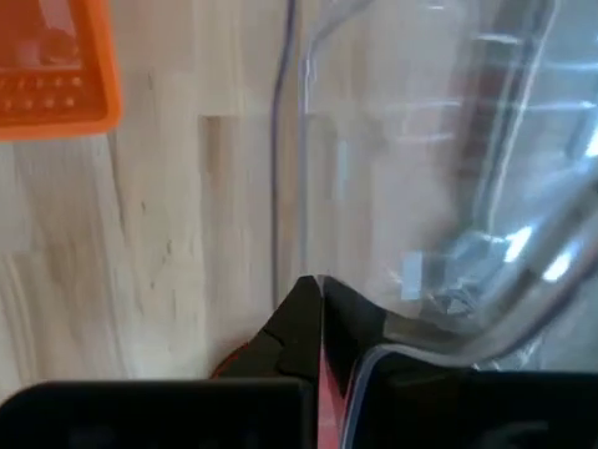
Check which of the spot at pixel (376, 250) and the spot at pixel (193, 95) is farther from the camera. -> spot at pixel (376, 250)
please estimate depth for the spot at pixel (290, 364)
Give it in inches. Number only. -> 2.4
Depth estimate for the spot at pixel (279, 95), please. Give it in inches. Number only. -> 8.8
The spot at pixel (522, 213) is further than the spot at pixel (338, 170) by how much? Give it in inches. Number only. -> 2.9
